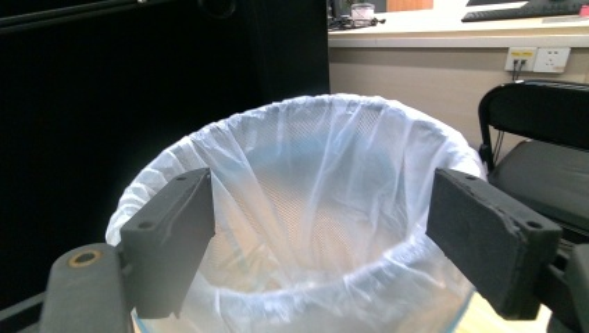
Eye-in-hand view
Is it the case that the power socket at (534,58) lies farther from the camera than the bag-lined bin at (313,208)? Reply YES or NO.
YES

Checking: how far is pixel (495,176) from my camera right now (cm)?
93.3 centimeters

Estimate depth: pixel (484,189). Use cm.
8.1 centimeters

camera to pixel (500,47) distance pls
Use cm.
120.6 centimeters

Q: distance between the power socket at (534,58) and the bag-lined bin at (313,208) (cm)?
127.9 centimeters

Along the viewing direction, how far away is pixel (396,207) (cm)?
27.7 centimeters

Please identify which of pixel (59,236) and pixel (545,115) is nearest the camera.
Pixel (545,115)

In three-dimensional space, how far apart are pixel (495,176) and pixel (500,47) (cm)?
61.5 centimeters

